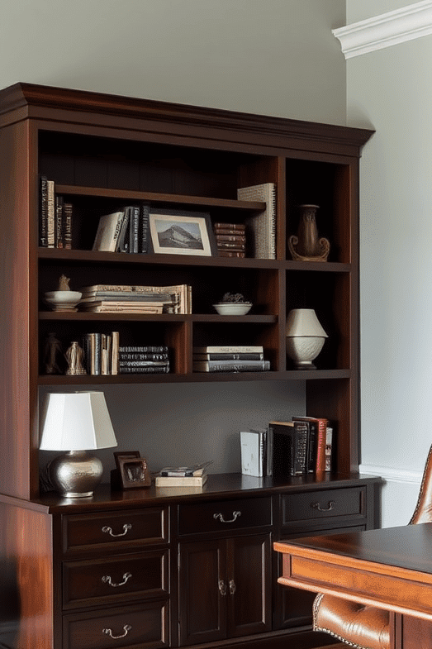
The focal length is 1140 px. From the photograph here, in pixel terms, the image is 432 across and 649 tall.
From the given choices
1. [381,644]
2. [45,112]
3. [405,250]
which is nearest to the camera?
[381,644]

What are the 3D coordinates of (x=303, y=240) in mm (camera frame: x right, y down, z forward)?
(430, -412, 5611)

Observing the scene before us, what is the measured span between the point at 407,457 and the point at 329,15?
2318 millimetres

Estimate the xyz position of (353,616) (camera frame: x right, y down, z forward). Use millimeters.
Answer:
(465, 990, 3815)

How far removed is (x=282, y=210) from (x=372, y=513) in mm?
1521

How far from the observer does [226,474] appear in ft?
18.2

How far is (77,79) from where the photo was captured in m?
5.21

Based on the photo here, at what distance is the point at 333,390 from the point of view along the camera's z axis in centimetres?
573

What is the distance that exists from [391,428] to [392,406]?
0.36 ft

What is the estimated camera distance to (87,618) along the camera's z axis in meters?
4.55

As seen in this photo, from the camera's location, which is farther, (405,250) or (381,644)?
(405,250)

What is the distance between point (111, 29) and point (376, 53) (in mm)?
1376

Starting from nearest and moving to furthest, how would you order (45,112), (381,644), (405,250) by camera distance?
1. (381,644)
2. (45,112)
3. (405,250)

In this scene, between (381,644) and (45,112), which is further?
(45,112)

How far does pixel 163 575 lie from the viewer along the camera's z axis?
187 inches

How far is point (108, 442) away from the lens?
4673mm

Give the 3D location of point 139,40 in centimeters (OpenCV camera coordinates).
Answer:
(-35, -131, 538)

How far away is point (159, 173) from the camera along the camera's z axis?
5379mm

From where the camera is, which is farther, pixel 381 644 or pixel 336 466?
pixel 336 466

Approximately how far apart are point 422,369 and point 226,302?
100 cm

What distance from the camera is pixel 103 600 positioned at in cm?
459

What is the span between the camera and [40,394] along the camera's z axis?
16.5 ft

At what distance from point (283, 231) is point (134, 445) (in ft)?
3.99
